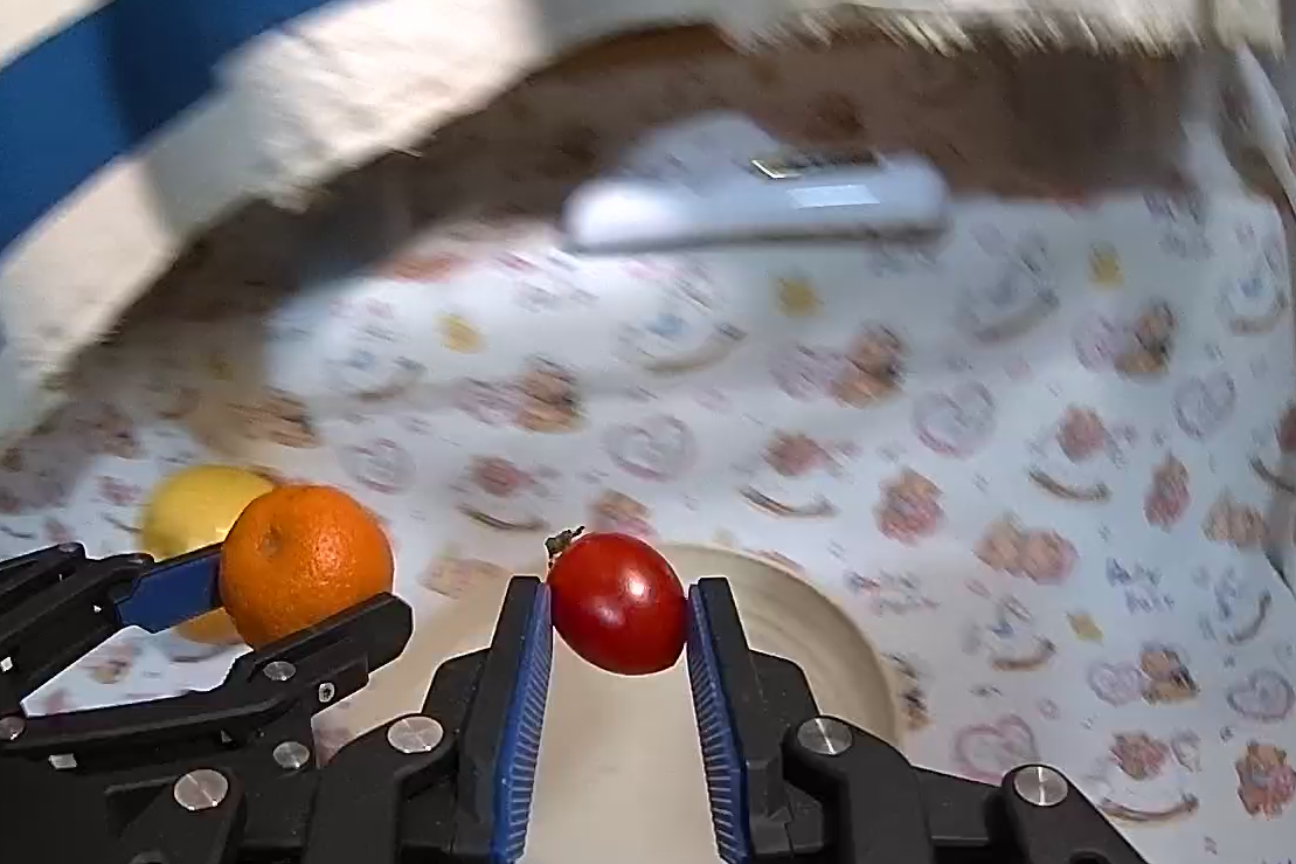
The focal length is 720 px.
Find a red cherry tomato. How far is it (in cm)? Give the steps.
Position in the image: (615, 586)
Edges: (616, 534), (616, 672)
Apparent size = 672 - 534 = 138 px
Physical size ~ 2.4 cm
Distance from the camera = focal length * physical size / apparent size = 720 * 2.4 / 138 = 12.5 cm
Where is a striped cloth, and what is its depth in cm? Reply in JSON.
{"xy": [186, 21], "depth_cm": 19.4}
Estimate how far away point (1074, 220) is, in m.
0.228
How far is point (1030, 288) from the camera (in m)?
0.245
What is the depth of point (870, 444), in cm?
29.4
